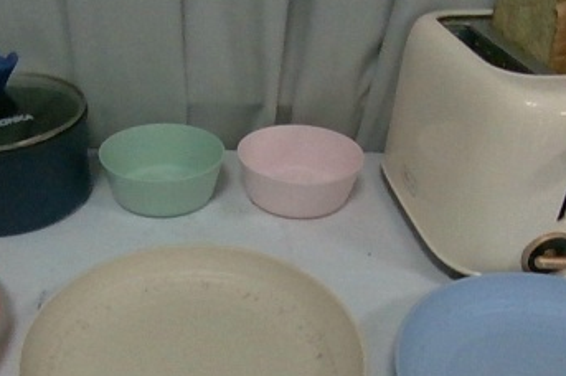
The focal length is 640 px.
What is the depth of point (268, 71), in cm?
62.7
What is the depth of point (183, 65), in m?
0.64
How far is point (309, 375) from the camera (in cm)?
44.0
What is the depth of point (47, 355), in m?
0.44
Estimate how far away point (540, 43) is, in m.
0.50
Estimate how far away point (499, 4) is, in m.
0.56
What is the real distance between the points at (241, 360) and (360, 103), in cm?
33.2
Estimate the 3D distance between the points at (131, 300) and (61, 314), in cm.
5.8
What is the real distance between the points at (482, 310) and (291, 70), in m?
0.30
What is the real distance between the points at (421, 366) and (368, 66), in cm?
33.2
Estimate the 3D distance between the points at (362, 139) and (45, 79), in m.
0.33
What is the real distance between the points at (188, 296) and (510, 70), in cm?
30.7
